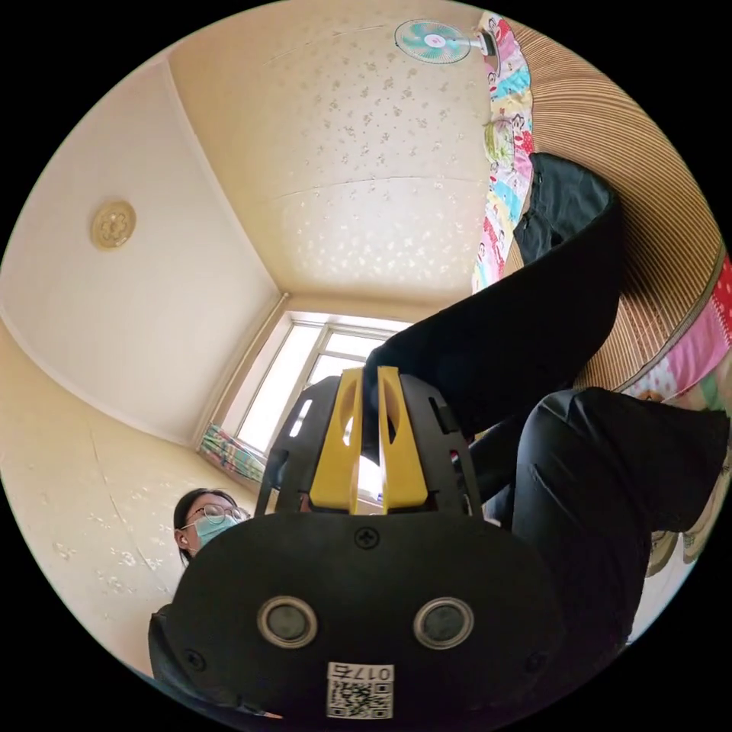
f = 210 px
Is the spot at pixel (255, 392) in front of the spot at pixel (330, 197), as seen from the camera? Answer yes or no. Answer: no
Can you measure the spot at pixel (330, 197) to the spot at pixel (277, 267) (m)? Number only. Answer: 1.28
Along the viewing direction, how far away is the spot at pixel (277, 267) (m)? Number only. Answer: 2.39
